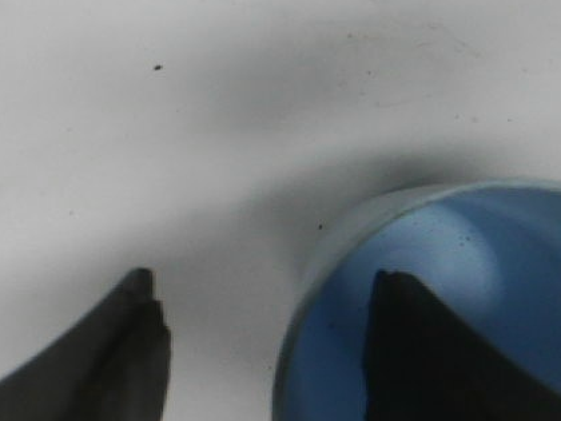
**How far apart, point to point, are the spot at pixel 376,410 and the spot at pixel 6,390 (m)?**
0.066 metres.

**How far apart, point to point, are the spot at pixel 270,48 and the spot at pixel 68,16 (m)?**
0.056 metres.

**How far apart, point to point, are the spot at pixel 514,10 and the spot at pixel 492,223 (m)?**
0.060 metres.

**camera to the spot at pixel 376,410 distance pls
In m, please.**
0.120 metres.

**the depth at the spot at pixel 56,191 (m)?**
0.182 metres.

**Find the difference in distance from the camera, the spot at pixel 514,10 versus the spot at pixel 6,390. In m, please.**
0.101 metres.

